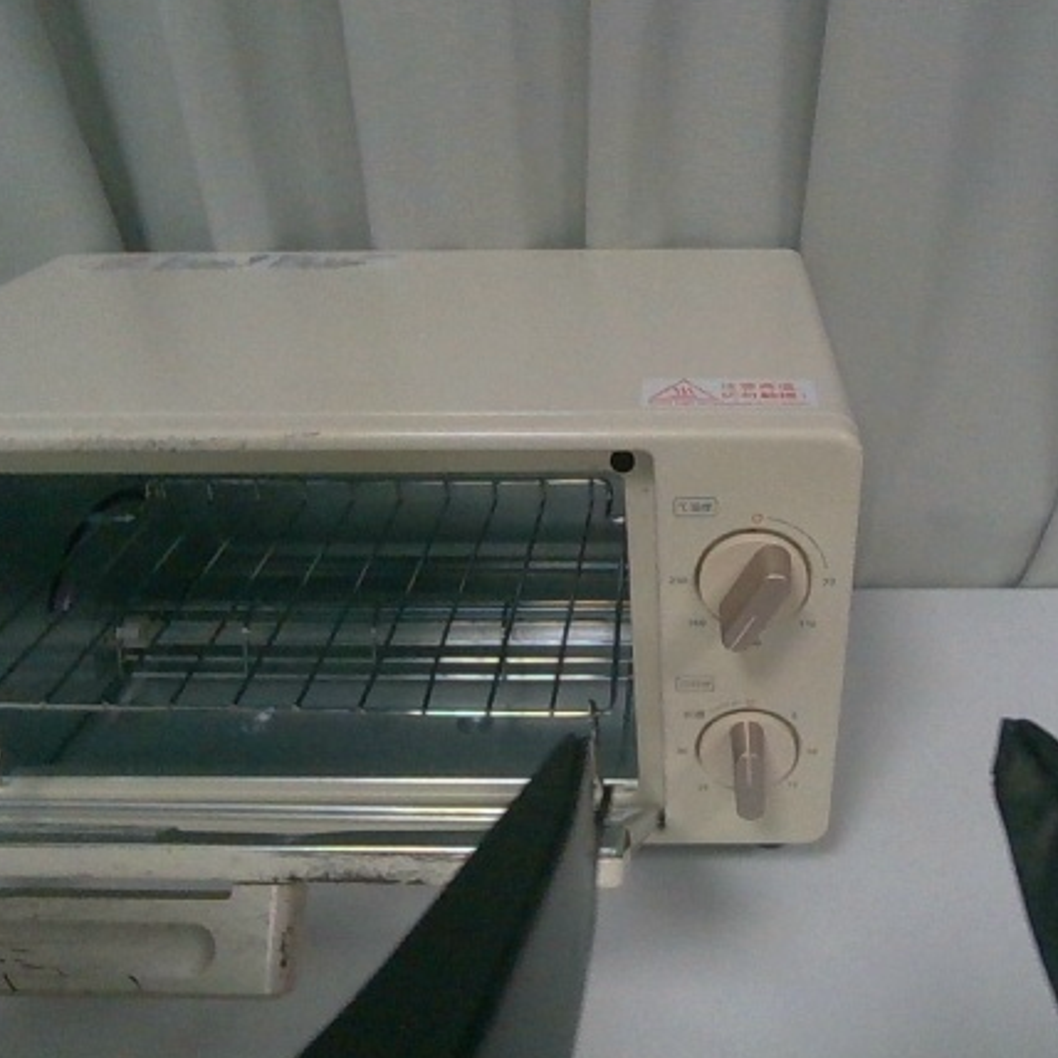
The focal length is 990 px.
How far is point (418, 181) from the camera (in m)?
0.441
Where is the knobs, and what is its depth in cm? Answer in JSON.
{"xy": [747, 592], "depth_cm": 30.8}
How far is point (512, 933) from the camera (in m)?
0.071
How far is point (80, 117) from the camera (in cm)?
43.8
